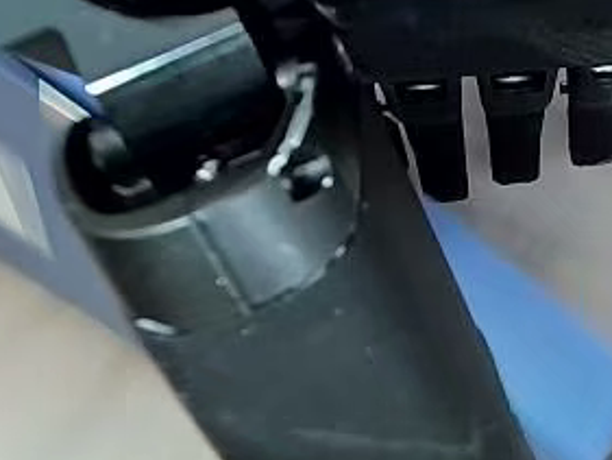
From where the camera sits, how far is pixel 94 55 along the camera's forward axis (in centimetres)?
6.7

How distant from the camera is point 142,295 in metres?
0.07

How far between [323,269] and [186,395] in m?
0.02

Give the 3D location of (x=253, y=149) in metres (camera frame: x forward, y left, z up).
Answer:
(0.069, 0.005, 0.008)

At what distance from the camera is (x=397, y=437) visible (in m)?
0.07

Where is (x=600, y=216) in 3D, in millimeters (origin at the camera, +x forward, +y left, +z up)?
(181, -85, 4)

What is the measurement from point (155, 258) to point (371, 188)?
0.069 feet

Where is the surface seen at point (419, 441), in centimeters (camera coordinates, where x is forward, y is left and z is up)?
(7.2, -1.2, -2.3)

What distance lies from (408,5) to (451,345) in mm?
37

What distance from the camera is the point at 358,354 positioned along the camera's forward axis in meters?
0.07

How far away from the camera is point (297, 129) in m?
0.06

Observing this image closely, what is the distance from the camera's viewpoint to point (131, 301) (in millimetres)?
66

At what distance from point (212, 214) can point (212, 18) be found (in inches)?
0.70

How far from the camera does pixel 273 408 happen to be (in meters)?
0.07

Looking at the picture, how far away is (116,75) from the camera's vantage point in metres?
0.07

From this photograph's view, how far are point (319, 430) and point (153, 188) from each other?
3.0cm

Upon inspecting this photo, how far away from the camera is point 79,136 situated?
0.234 ft
